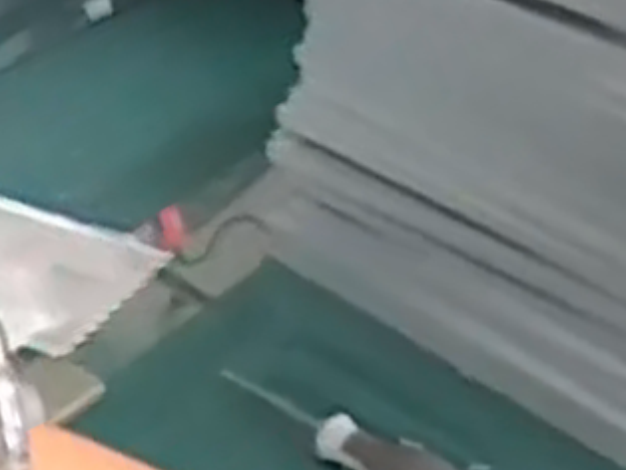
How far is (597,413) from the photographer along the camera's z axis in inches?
30.72

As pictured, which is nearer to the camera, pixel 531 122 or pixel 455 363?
pixel 531 122

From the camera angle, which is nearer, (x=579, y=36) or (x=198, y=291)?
(x=579, y=36)

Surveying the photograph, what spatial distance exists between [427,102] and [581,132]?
96 millimetres

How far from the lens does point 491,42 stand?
0.736 meters

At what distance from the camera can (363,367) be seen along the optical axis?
0.898 m

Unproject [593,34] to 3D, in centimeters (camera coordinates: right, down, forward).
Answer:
(12.3, -8.8, 68.5)

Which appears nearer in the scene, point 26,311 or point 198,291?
point 26,311

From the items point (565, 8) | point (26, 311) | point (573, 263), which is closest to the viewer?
point (565, 8)

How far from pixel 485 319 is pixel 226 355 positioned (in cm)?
19.7

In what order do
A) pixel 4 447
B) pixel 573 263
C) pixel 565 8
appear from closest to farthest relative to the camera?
pixel 4 447, pixel 565 8, pixel 573 263

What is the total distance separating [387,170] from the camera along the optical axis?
81.6 centimetres

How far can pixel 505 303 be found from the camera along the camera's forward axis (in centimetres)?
79.9

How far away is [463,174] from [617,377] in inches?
5.02

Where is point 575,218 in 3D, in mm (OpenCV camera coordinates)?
(126, -8, 742)

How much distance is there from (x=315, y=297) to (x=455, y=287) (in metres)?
0.122

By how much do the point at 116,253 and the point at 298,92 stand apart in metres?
0.131

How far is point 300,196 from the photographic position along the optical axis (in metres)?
0.869

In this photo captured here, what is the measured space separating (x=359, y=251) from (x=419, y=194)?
0.060 m

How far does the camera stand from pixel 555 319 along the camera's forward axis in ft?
2.552

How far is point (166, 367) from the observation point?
95.0 cm

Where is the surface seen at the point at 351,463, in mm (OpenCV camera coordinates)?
(19, 113, 760)

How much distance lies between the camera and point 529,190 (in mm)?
757
